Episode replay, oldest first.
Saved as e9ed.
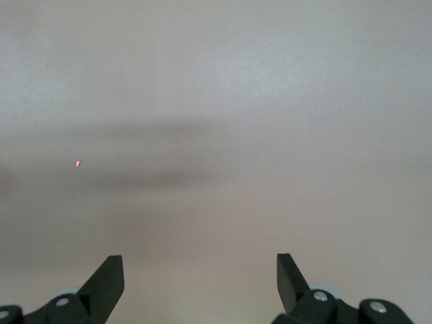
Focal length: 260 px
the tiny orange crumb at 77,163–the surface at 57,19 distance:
27.7 cm
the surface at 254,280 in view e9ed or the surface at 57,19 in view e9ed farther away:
the surface at 254,280 in view e9ed
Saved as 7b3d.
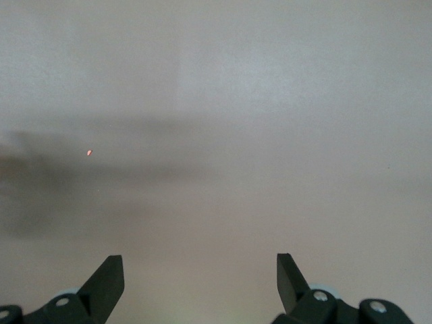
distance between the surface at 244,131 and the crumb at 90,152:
32.6 cm
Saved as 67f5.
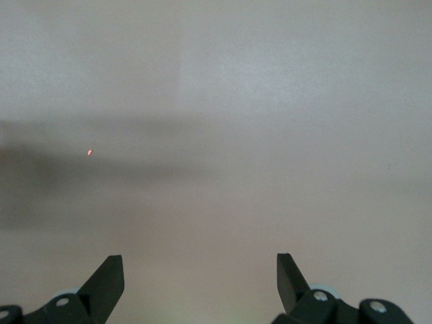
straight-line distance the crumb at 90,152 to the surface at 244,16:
41.2 cm
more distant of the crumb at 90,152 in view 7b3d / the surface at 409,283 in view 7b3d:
the surface at 409,283 in view 7b3d
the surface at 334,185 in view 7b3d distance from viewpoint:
57.5 cm
